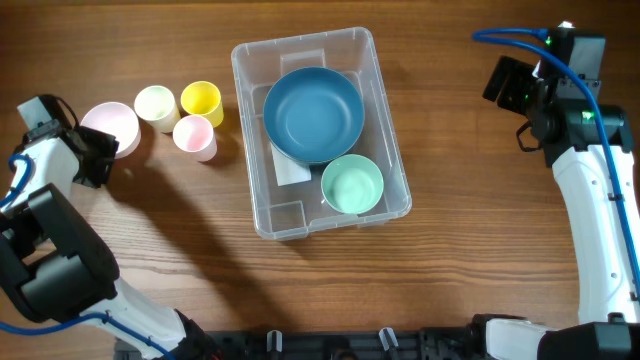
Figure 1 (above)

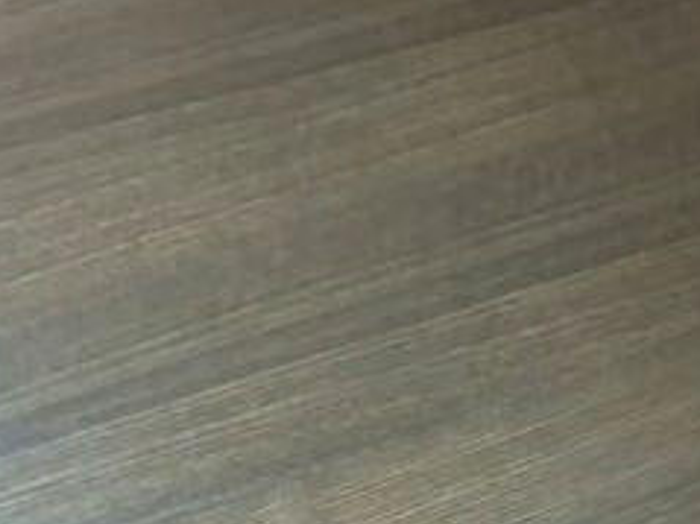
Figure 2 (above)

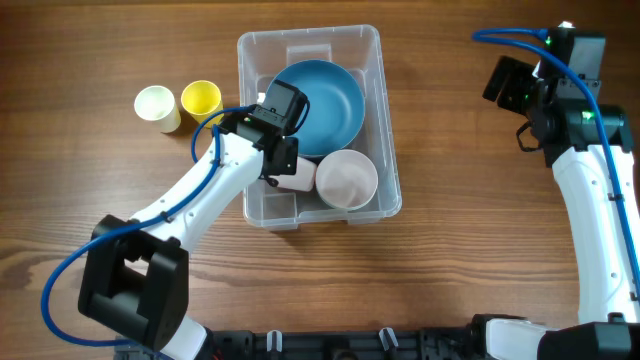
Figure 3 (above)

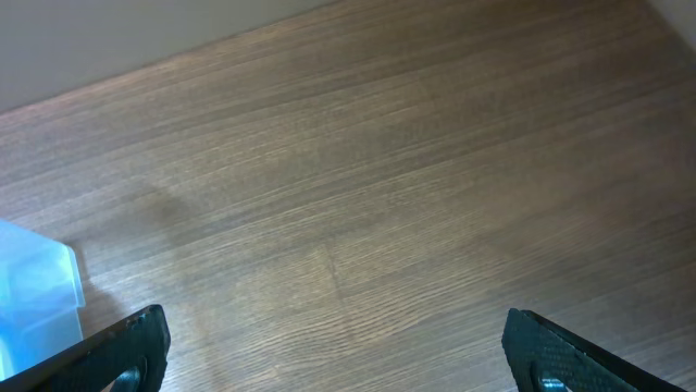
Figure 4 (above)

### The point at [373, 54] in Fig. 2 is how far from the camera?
41.9 cm.

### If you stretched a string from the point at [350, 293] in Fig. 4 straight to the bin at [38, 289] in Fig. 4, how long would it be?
25.5 cm.

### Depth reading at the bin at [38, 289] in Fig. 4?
27.7 cm.

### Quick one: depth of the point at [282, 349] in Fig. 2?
36.3 cm.

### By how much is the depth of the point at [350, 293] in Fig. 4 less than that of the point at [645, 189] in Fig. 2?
5.6 cm.

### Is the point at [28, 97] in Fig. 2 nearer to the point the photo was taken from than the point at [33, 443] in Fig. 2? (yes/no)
No.

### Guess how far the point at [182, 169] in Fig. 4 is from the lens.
38.1 cm.

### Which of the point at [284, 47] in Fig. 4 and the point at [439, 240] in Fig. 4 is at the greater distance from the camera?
The point at [284, 47] in Fig. 4.

